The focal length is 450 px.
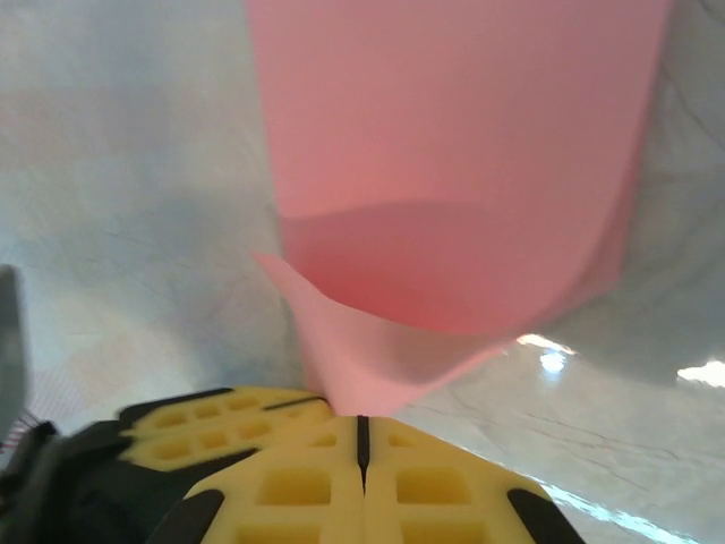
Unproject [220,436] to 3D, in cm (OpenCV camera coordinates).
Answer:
(-4.2, 5.0, 13.6)

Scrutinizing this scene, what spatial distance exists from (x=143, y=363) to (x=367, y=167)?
0.673 ft

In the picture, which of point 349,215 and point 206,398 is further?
point 206,398

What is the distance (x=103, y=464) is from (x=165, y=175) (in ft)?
0.340

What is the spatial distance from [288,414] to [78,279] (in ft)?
0.648

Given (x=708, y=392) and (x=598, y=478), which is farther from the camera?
(x=598, y=478)

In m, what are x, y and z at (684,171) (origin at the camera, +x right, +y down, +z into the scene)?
(0.056, -0.018, 0.076)

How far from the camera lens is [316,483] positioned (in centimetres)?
7.1

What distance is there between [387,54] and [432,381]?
8.6cm

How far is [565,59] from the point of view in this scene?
3.17 inches

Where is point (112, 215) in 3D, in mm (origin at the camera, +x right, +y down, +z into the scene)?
(-117, -28, 212)

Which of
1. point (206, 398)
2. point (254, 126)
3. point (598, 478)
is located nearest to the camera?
point (598, 478)

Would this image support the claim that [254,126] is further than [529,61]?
Yes

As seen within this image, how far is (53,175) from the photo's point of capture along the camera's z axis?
0.237 meters

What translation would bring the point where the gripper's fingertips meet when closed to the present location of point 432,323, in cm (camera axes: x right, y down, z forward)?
(1.9, -2.2, 2.7)

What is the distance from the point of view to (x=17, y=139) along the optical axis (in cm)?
25.0

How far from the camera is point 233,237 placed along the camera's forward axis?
0.160m

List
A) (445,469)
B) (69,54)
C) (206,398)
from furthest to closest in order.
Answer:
(69,54)
(206,398)
(445,469)

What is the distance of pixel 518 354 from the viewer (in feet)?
0.354

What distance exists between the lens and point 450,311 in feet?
0.378

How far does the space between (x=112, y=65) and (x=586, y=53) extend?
166mm

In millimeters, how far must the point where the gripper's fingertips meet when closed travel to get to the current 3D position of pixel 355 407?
59

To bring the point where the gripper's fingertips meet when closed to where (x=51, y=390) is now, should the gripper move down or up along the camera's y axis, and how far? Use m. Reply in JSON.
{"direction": "down", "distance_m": 0.077}

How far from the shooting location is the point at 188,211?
6.75 inches

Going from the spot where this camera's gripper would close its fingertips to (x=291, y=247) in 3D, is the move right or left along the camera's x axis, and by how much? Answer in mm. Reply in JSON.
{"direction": "left", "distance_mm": 23}

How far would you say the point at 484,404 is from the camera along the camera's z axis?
0.391 feet
